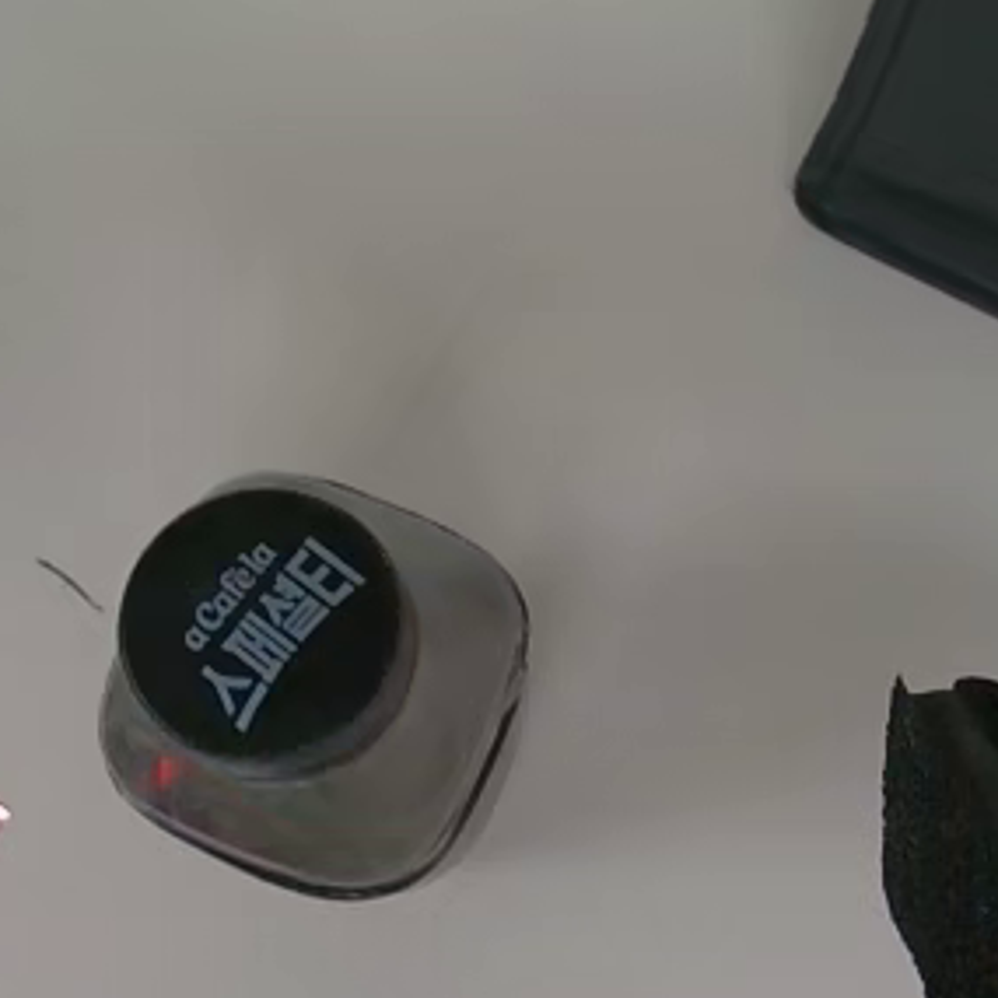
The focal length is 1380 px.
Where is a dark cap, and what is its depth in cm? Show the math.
Position in the image: (260, 621)
Edge pixels: (120, 628), (404, 628)
Size in the image = 404 - 120 = 284 px
Real size ≈ 3.8 cm
Depth = focal length × real size / size in the image = 1380 × 3.8 / 284 = 18.5 cm
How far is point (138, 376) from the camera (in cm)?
36.6
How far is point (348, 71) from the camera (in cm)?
38.3
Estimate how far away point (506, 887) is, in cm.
34.0
